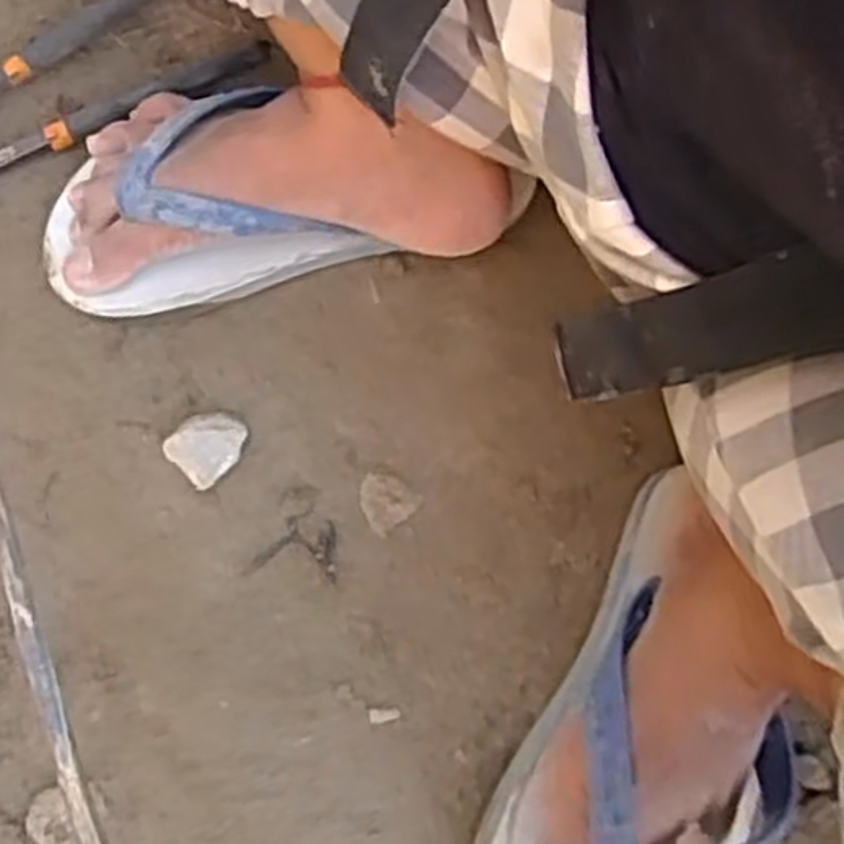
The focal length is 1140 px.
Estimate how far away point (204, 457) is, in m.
0.546
